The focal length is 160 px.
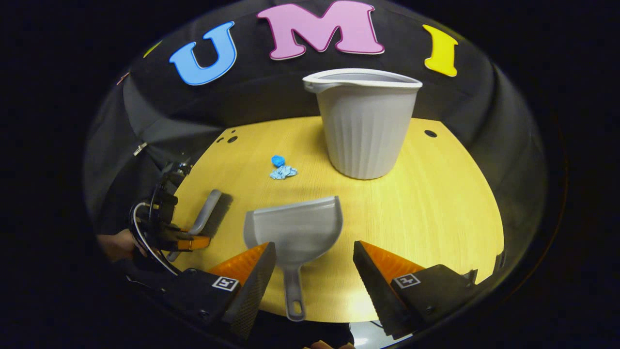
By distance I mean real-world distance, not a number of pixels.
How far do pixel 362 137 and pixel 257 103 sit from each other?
51.6cm

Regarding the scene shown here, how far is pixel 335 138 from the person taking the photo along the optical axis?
28.4cm

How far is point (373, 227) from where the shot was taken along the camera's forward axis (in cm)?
26.5

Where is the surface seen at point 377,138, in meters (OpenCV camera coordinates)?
(0.110, -0.075, 0.235)

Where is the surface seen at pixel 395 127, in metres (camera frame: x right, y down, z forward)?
(0.138, -0.094, 0.213)

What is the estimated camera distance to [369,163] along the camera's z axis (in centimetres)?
29.2

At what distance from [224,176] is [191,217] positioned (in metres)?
0.189

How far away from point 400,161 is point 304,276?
37.7 cm

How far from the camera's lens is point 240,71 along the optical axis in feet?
1.268

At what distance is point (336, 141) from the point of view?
28.8cm

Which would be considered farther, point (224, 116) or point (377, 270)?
point (224, 116)

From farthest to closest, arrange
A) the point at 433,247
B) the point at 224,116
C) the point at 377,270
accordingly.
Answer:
the point at 224,116 > the point at 433,247 > the point at 377,270

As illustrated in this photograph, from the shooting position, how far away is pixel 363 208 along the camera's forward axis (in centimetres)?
29.8

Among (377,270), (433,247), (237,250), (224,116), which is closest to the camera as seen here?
(377,270)

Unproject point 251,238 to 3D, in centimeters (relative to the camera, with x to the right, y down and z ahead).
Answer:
(-12.0, 13.6, 27.5)

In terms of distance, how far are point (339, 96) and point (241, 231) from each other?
1.148 ft

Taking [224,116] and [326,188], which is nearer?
[326,188]

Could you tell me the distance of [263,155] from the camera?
48.5 centimetres

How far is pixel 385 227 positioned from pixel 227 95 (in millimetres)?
717

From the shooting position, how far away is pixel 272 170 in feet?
1.394

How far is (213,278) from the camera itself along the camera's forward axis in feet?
0.201

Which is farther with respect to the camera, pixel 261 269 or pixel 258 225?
pixel 258 225

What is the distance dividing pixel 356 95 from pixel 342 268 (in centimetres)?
30.5
